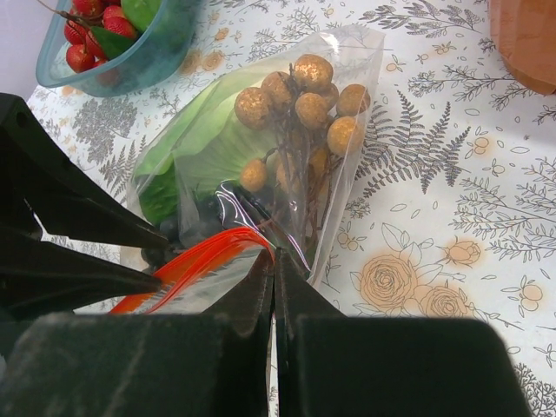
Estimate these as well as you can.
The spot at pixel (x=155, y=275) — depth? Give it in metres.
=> 0.207 m
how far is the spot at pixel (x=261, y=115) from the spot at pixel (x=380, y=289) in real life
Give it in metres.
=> 0.153 m
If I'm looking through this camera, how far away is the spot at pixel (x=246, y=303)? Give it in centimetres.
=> 8.7 cm
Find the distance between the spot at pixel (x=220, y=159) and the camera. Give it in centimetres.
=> 24.0 cm
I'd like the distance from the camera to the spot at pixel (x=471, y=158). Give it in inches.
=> 9.8 in
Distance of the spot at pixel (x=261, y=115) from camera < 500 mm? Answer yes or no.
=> yes
